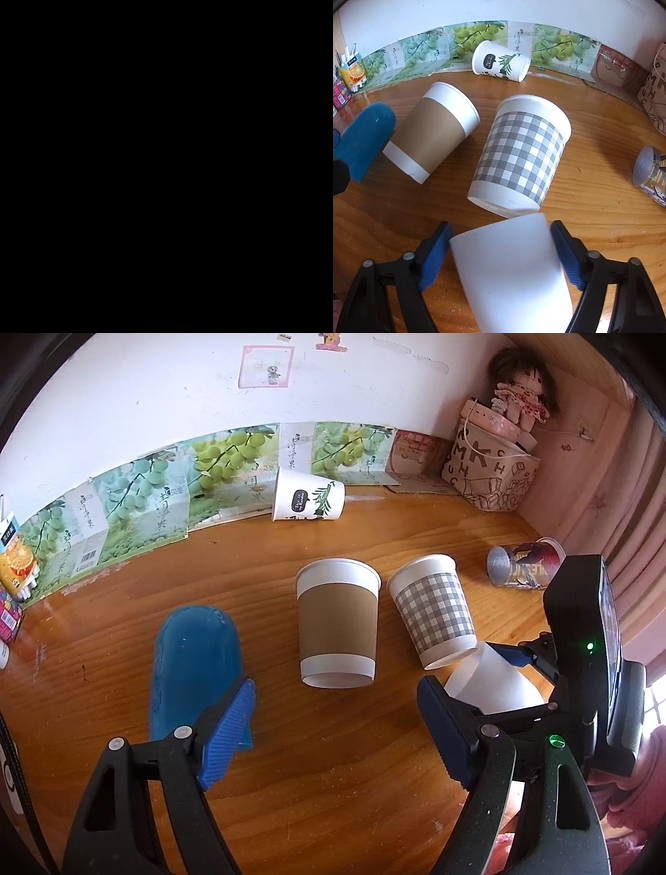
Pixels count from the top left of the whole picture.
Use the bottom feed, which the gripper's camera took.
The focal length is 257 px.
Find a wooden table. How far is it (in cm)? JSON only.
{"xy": [333, 792], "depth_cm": 15.2}
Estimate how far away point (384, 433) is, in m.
0.369
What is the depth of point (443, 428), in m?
0.396
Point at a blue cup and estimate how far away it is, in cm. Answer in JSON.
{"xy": [195, 662], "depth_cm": 14.2}
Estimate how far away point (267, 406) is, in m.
0.271
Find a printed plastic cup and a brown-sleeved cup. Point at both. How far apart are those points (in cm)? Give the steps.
Printed plastic cup: pixel (526, 564), depth ≈ 25.7 cm
Brown-sleeved cup: pixel (338, 621), depth ≈ 17.0 cm
Offset in the image plane ≈ 25.5 cm
Depth offset = 25.7 − 17.0 = 8.7 cm
Distance = √(offset in the image plane² + depth offset²) = √(25.5² + 8.7²) = 26.9 cm
